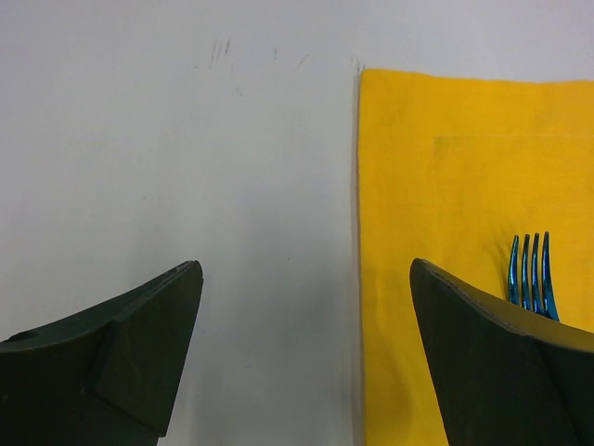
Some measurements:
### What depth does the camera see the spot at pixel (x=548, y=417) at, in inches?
Somewhere near 2.6 in.

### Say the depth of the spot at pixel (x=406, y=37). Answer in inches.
I'd say 9.9 in.

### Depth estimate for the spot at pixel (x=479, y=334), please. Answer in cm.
8.9 cm from the camera.

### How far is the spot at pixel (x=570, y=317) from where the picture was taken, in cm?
The depth is 17.6 cm.

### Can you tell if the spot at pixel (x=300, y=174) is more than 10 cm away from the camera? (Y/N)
Y

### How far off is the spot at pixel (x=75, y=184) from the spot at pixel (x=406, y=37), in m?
Close to 0.233 m.

